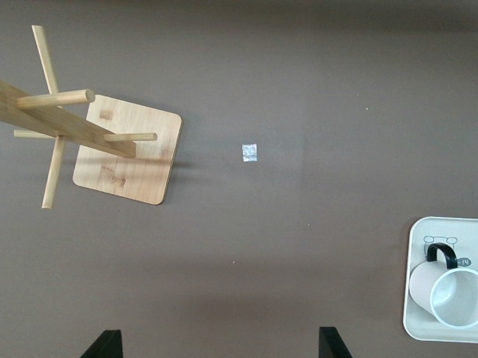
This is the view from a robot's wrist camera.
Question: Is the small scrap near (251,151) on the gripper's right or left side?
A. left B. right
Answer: B.

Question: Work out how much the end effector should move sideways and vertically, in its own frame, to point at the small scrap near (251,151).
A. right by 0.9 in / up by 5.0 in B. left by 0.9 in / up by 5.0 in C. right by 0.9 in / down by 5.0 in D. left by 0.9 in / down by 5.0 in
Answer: A.

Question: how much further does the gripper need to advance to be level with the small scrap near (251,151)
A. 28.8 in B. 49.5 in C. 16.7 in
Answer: C.

